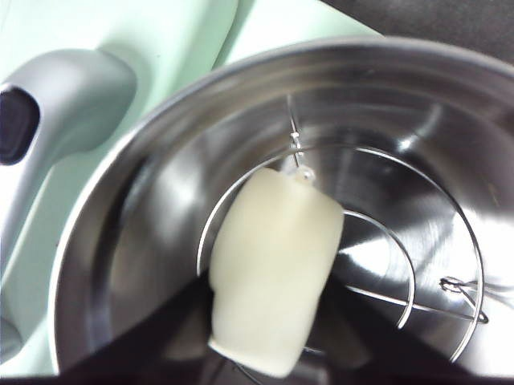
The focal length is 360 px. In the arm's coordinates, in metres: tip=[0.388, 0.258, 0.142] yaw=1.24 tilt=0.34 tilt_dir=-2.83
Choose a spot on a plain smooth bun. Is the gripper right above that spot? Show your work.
Plain smooth bun: at (274, 265)
Spot straight below the gripper: (266, 278)
Error right in the picture ≈ 0.007 m
Error up in the picture ≈ 0.013 m
Picture right, in the arm's axes = (cos(yaw), sin(yaw)) = (cos(1.24), sin(1.24)) = (0.325, 0.946)
Picture up, in the arm's axes = (-sin(yaw), cos(yaw)) = (-0.946, 0.325)
Move = error right × picture right + error up × picture up = 0.007 × (0.325, 0.946) + 0.013 × (-0.946, 0.325) = (-0.010, 0.011) m
Goal = tip + move = (0.388, 0.258) + (-0.010, 0.011) = (0.378, 0.269) m
Distance to move = √((-0.010)² + 0.011²) = 0.015 m
Lined up (within 0.02 m)? 0.015 < 0.02, so yes
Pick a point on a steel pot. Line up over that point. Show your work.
Steel pot: at (152, 160)
Spot straight below the gripper: (266, 278)
Error right in the picture ≈ -0.026 m
Error up in the picture ≈ 0.040 m
Picture right, in the arm's axes = (cos(yaw), sin(yaw)) = (cos(1.24), sin(1.24)) = (0.325, 0.946)
Picture up, in the arm's axes = (-sin(yaw), cos(yaw)) = (-0.946, 0.325)
Move = error right × picture right + error up × picture up = -0.026 × (0.325, 0.946) + 0.040 × (-0.946, 0.325) = (-0.046, -0.012) m
Goal = tip + move = (0.388, 0.258) + (-0.046, -0.012) = (0.342, 0.246) m
Distance to move = √((-0.046)² + (-0.012)²) = 0.048 m
Lined up before the move (within 0.02 m)? 0.048 ≥ 0.02, so no
